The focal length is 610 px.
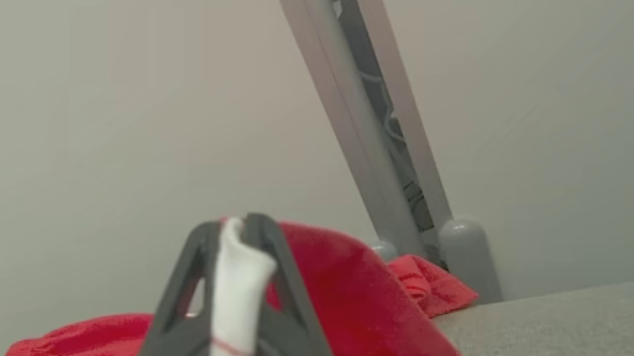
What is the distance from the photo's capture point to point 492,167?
0.537 m

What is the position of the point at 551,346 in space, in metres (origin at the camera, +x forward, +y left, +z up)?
(0.265, -0.095, -0.069)

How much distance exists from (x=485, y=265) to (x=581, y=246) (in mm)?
79

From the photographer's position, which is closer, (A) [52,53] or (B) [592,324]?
(B) [592,324]

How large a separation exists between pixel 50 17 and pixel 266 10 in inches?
8.00

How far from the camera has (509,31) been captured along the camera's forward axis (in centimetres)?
48.3

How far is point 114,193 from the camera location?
23.91 inches

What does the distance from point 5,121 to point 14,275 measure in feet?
0.663

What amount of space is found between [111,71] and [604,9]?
0.401 meters

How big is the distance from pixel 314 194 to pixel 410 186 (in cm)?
8.6

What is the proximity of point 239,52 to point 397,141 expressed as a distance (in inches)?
6.18

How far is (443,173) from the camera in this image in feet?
1.800

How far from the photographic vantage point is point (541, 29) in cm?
47.7

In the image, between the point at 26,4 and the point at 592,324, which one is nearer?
the point at 592,324

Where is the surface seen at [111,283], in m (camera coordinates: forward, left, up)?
(0.664, 0.231, -0.120)

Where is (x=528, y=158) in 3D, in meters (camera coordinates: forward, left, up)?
(0.528, -0.170, 0.015)

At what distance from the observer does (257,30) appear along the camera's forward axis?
20.17 inches

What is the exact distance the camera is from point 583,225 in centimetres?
54.4

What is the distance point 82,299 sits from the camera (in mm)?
683

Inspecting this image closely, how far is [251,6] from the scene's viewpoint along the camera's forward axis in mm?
505
